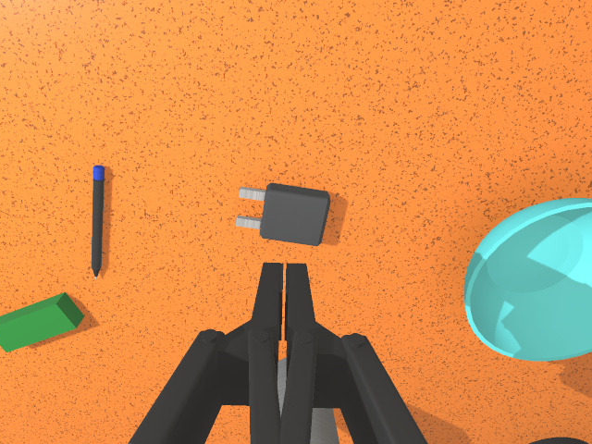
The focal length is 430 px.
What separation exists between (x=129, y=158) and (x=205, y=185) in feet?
0.173

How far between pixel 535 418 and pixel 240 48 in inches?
16.08

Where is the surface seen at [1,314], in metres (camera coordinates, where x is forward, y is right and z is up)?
(0.346, -0.244, -0.077)

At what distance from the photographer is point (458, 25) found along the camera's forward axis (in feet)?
0.809

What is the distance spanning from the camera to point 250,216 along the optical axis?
0.304 metres

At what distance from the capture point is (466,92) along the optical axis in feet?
0.866

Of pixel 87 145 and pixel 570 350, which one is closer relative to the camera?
pixel 87 145

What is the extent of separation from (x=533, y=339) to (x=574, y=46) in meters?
0.197

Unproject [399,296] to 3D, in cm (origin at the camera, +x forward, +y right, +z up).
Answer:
(33.7, 8.0, -5.8)

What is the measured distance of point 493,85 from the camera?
0.860 feet

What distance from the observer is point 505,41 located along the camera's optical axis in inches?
9.86

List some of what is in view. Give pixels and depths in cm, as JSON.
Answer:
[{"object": "pen", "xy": [97, 217], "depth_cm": 29.6}, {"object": "block", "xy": [35, 322], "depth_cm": 33.1}, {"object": "bowl", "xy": [565, 278], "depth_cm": 32.2}, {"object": "charger", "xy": [289, 213], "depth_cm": 28.5}]

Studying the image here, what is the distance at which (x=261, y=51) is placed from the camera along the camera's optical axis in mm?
252

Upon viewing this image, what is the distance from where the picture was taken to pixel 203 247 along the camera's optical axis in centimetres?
31.6

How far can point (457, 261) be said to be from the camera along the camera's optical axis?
321 mm

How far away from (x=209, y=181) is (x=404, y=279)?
0.535 feet
